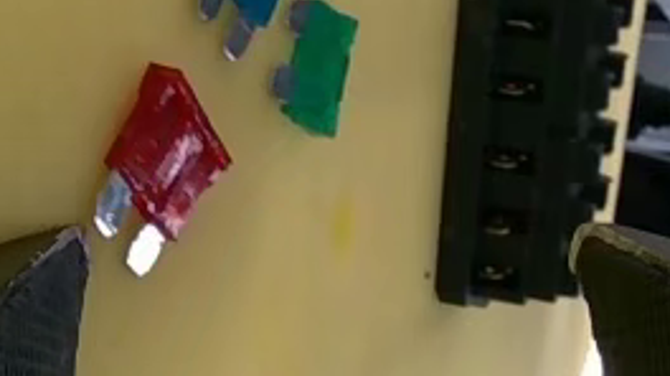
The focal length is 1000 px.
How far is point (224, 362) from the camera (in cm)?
14.2
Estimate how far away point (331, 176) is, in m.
0.17
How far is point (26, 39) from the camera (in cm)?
9.5
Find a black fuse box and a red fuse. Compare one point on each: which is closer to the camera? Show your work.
Black fuse box: at (539, 67), depth ~ 22.4 cm
Red fuse: at (168, 156), depth ~ 11.7 cm
Comparison: 11.7 < 22.4
Closer: red fuse
